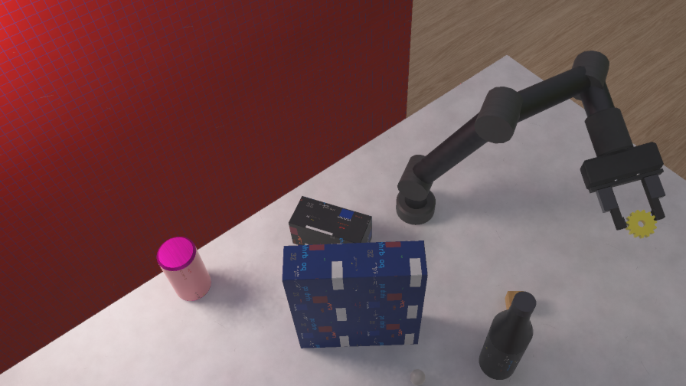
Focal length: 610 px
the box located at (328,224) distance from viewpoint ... 108.7cm
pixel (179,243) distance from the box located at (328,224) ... 25.9cm
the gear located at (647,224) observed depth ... 94.4cm
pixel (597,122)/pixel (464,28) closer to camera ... Pixel (597,122)
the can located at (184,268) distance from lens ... 100.0cm
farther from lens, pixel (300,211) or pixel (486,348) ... Pixel (300,211)
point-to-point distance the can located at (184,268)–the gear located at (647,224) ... 74.1cm
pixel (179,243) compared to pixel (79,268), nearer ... Pixel (179,243)
